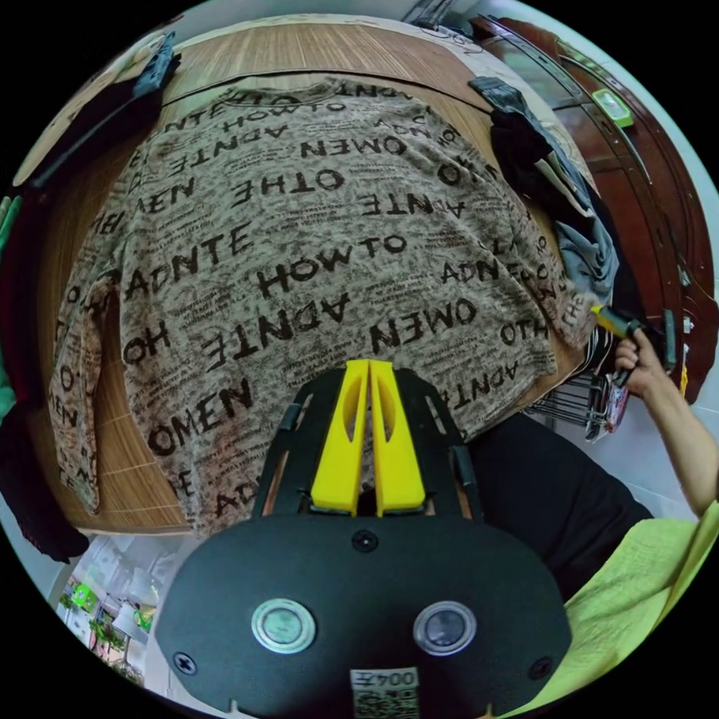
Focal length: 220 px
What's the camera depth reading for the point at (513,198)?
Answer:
about 12.1 in
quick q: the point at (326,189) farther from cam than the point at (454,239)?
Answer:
no
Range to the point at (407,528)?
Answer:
about 1.8 in
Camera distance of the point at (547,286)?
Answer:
about 12.2 in
